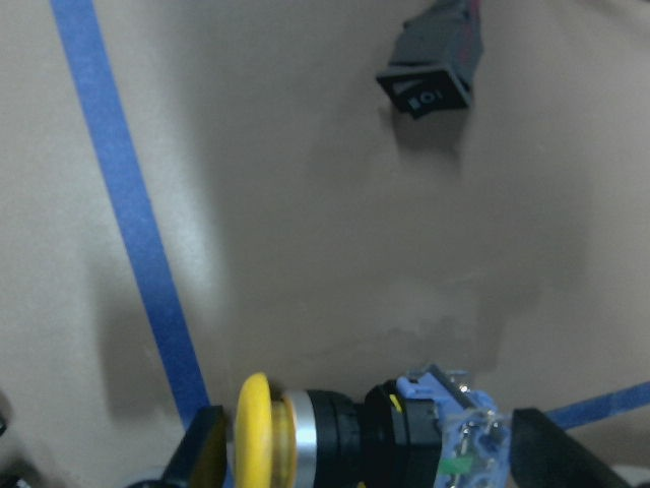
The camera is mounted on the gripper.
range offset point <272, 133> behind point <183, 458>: 3 centimetres.
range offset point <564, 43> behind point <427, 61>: 2 centimetres.
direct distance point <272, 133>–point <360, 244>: 4 centimetres.
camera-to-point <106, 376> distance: 15 centimetres.
